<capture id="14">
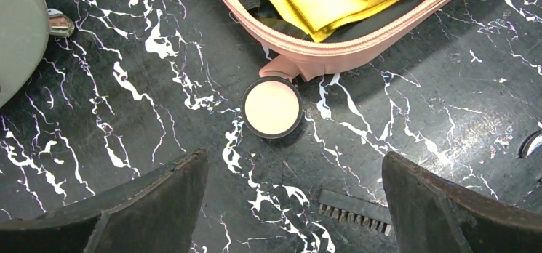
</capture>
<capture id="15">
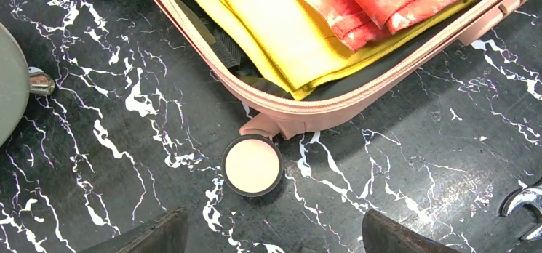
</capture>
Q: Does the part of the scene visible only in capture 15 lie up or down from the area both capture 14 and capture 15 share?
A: Up
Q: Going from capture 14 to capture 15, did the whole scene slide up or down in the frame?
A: Down
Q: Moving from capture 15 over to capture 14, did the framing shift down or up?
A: Down
